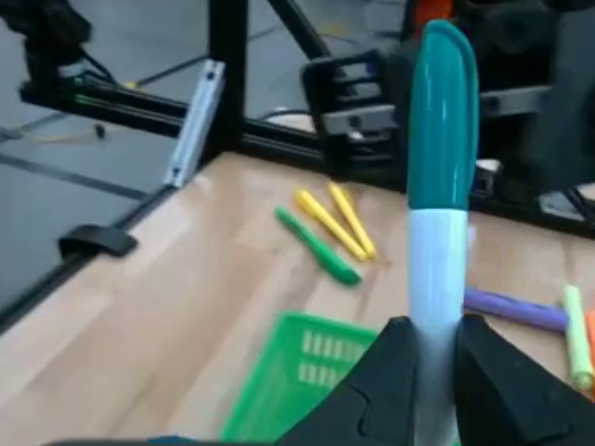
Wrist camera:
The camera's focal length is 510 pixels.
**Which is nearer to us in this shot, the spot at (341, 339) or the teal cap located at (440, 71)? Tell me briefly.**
The teal cap located at (440, 71) is closer.

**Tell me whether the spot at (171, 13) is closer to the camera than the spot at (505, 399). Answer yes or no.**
no

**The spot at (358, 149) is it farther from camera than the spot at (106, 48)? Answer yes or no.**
no

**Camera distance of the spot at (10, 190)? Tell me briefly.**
Looks like 81.7 inches.

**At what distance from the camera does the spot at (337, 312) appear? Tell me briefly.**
The spot at (337, 312) sits about 16.5 inches away.

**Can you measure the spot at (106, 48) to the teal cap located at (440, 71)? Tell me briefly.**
144.8 inches

